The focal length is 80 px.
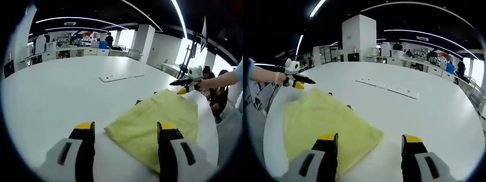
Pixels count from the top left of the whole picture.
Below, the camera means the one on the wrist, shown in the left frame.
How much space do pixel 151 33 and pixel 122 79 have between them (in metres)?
4.548

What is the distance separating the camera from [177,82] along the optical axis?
0.343 m

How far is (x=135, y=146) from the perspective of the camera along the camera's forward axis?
11.7 cm

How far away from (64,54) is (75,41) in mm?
1427

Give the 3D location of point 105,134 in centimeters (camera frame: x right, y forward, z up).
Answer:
(-3.7, 13.4, -8.8)

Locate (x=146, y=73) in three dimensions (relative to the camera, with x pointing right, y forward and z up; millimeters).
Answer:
(159, 569, 119)

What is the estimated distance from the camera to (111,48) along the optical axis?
8.086 feet

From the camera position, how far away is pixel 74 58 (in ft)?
1.926

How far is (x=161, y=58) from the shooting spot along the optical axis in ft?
13.991

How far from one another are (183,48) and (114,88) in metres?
5.047

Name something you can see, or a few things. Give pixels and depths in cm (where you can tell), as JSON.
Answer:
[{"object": "dark template", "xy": [138, 101], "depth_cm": 24.0}, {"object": "white table", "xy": [45, 98]}, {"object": "yellow garment", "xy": [155, 117], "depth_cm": 19.0}]

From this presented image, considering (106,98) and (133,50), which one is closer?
(106,98)

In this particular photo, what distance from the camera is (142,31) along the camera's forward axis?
11.093ft

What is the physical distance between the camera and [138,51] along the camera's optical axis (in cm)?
260.8

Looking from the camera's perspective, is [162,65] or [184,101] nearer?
[184,101]

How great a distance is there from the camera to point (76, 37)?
359.0 centimetres

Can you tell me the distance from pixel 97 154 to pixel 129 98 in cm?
19.2

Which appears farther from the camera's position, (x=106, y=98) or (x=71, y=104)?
(x=106, y=98)
